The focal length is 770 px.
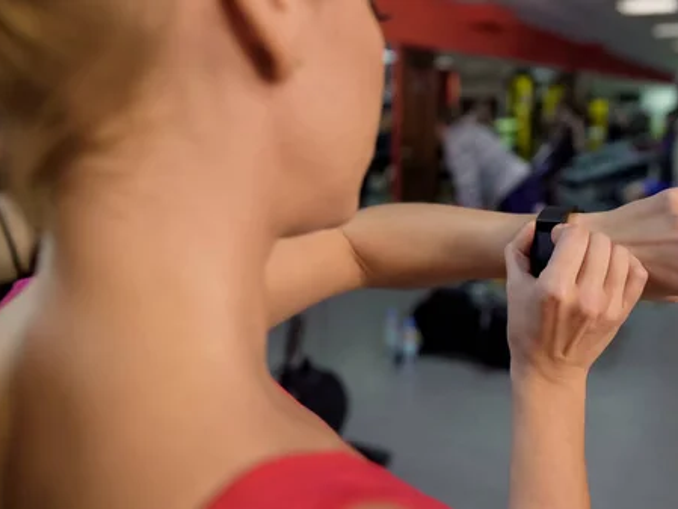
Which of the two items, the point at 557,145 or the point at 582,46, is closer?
the point at 557,145

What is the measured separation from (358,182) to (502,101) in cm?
1198

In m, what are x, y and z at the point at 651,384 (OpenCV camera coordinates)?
(1.23, 0.51, 2.98)

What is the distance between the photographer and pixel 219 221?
0.50 meters

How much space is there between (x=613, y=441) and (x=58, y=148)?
91.5 inches

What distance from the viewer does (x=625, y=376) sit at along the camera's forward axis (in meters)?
3.07

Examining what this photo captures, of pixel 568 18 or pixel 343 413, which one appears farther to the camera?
pixel 568 18

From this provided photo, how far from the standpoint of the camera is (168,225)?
0.49 meters

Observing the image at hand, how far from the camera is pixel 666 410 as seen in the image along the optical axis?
2709mm

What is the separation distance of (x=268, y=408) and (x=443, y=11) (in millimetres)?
6364

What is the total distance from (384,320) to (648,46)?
10.6m

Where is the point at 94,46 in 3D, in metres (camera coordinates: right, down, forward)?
(-0.14, -0.12, 0.43)

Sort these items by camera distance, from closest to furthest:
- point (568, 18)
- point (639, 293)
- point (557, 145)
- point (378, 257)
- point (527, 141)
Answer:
point (639, 293)
point (378, 257)
point (557, 145)
point (568, 18)
point (527, 141)

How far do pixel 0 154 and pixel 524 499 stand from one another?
0.44 m

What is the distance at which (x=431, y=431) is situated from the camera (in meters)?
2.66

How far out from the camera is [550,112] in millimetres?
11102

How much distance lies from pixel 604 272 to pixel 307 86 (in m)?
0.24

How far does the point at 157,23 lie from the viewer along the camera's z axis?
45 cm

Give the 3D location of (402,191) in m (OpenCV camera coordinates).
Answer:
(0.53, -0.53, 6.46)

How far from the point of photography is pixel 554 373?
58 cm

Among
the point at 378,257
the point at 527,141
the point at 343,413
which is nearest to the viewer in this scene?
the point at 378,257

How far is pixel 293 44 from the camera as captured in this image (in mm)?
494

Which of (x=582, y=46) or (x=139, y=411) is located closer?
(x=139, y=411)
